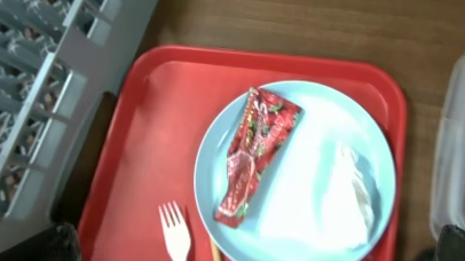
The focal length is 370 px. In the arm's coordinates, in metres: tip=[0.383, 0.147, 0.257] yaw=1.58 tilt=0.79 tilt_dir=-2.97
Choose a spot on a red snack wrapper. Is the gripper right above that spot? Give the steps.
Red snack wrapper: at (272, 112)
Where the gripper would land: (305, 239)
Offset right in the picture ≈ -0.028 m
Offset up in the picture ≈ 0.119 m
Picture right, in the arm's axes = (cos(yaw), sin(yaw)) = (cos(1.58), sin(1.58)) = (-0.009, 1.000)
Picture up, in the arm's axes = (-sin(yaw), cos(yaw)) = (-1.000, -0.009)
Move = offset right × picture right + offset up × picture up = -0.028 × (-0.009, 1.000) + 0.119 × (-1.000, -0.009) = (-0.119, -0.029) m
Goal = tip + move = (0.383, 0.147) + (-0.119, -0.029) = (0.264, 0.118) m
Distance to move = √((-0.119)² + (-0.029)²) = 0.122 m
Lined up (within 0.02 m)? 0.122 ≥ 0.02, so no
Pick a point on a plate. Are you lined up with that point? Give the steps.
Plate: at (268, 247)
Where the gripper would land: (305, 239)
Offset right in the picture ≈ -0.033 m
Offset up in the picture ≈ -0.008 m
Picture right, in the arm's axes = (cos(yaw), sin(yaw)) = (cos(1.58), sin(1.58)) = (-0.009, 1.000)
Picture up, in the arm's axes = (-sin(yaw), cos(yaw)) = (-1.000, -0.009)
Move = offset right × picture right + offset up × picture up = -0.033 × (-0.009, 1.000) + (-0.008) × (-1.000, -0.009) = (0.008, -0.033) m
Goal = tip + move = (0.383, 0.147) + (0.008, -0.033) = (0.391, 0.114) m
Distance to move = √(0.008² + (-0.033)²) = 0.034 m
Lined up (within 0.02 m)? 0.034 ≥ 0.02, so no
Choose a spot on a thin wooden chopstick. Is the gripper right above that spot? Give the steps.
Thin wooden chopstick: at (215, 250)
Where the gripper would land: (305, 239)
Offset right in the picture ≈ -0.084 m
Offset up in the picture ≈ -0.010 m
Picture right, in the arm's axes = (cos(yaw), sin(yaw)) = (cos(1.58), sin(1.58)) = (-0.009, 1.000)
Picture up, in the arm's axes = (-sin(yaw), cos(yaw)) = (-1.000, -0.009)
Move = offset right × picture right + offset up × picture up = -0.084 × (-0.009, 1.000) + (-0.010) × (-1.000, -0.009) = (0.011, -0.084) m
Goal = tip + move = (0.383, 0.147) + (0.011, -0.084) = (0.394, 0.063) m
Distance to move = √(0.011² + (-0.084)²) = 0.085 m
Lined up (within 0.02 m)? 0.085 ≥ 0.02, so no
